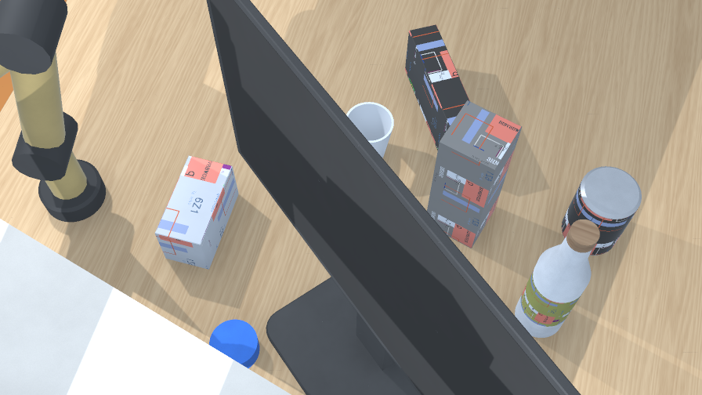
How far back from the lens is the box seen at [471, 172]? Tell me briefly. Along the camera's viewing axis, the box seen at [471, 172] is 942 millimeters out.
Less than 1800 millimeters from the camera: is that where the cylinder seen at [237, 342] is? Answer yes or no. yes
Range to point [373, 137]? Tell me briefly. From the viewpoint of this photo, point [373, 137] is 1160 millimeters away.
